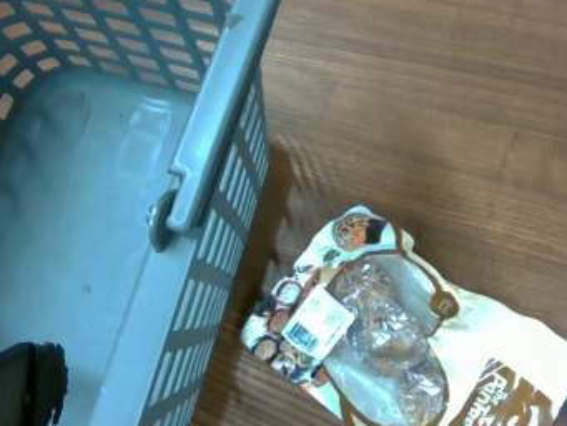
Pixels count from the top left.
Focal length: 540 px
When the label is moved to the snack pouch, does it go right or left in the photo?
Right.
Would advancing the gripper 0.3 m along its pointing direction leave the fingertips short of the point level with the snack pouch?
No.
